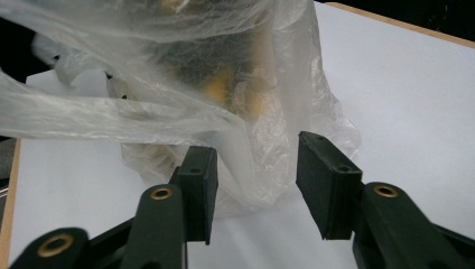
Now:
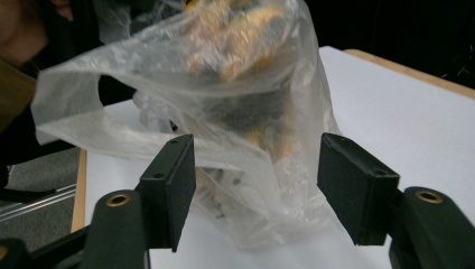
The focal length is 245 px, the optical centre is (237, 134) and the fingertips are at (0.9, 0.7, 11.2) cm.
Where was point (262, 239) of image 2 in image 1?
[232, 209]
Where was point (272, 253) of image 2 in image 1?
[242, 222]
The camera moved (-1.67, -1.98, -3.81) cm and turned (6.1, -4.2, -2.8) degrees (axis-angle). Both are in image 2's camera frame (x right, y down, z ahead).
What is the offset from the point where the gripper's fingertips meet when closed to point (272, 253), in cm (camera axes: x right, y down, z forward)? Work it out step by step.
In image 1: (242, 222)
Lens distortion: small
Without the rotation = (242, 222) rotated by (-6.1, 4.2, 2.8) degrees = (255, 254)
Parallax in x = 255 - 272 = -17 px
Pixels from centre = 255 - 237 = 18 px
Depth = (focal length * move right - pixels from centre * move ahead) / parallax = (245 * (-1.67) - 18 * (-3.81)) / (-17) = (-409.15 - (-68.58)) / (-17) = -340.57 / (-17) = 20.0 cm
Right of the camera: about 2.9 cm
Down from the camera: about 9.9 cm
Offset = (right, down, depth) - fingertips = (2.9, 9.9, 20.0) - (0.9, 0.7, 11.2) = (2.0, 9.2, 8.8) cm
If I closed now, would that point be between the fingertips? no
